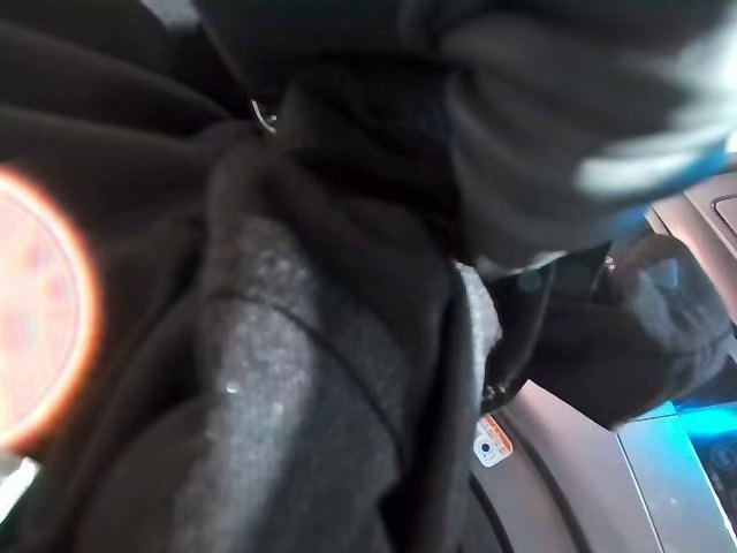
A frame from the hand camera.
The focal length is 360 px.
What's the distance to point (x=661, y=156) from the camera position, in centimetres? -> 6.4 cm
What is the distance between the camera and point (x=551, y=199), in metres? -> 0.075 m
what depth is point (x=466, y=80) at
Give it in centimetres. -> 6.6 cm
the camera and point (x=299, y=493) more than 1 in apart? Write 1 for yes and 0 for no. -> 1
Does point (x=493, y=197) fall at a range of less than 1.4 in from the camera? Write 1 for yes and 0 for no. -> 0
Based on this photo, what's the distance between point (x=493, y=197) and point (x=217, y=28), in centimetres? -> 6.7 cm
